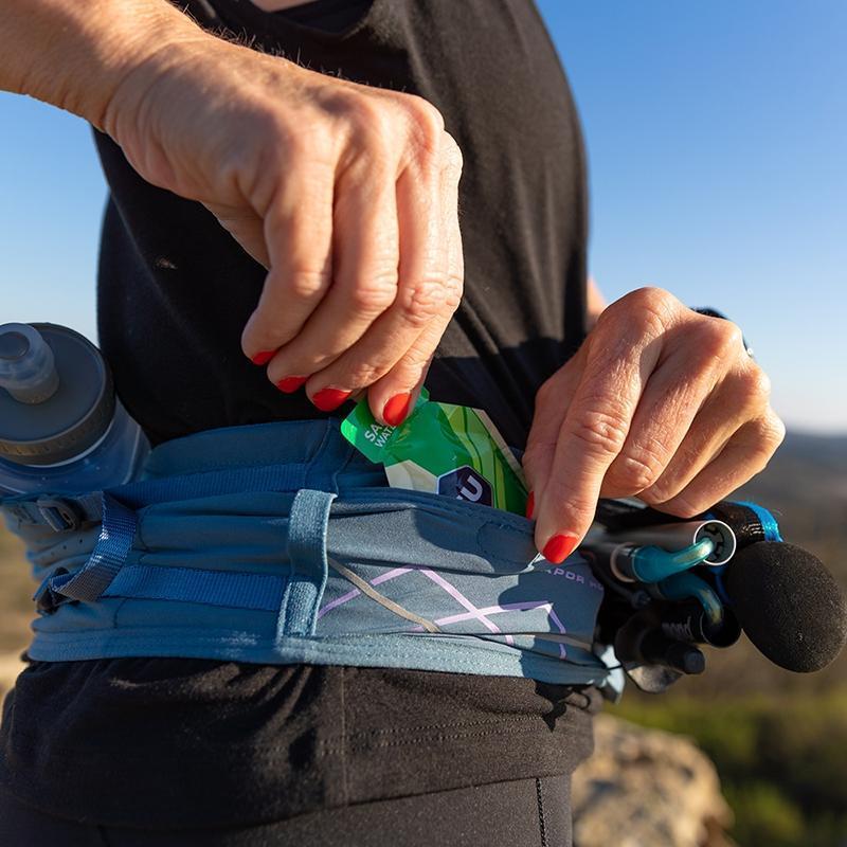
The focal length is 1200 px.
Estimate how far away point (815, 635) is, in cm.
47.5
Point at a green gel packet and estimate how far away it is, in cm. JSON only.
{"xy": [443, 452], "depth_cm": 48.5}
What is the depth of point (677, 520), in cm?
53.4
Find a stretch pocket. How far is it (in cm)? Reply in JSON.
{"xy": [453, 575], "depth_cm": 46.6}
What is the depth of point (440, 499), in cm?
47.0
